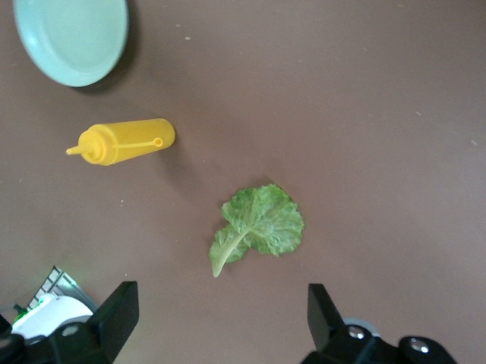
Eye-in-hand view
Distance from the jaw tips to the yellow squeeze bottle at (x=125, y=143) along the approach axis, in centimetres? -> 18.3 cm
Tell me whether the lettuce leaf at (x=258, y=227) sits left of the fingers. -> no
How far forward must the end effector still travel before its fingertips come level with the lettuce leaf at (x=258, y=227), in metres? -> 0.270 m
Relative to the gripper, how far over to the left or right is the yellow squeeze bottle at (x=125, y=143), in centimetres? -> 12.3 cm to the left
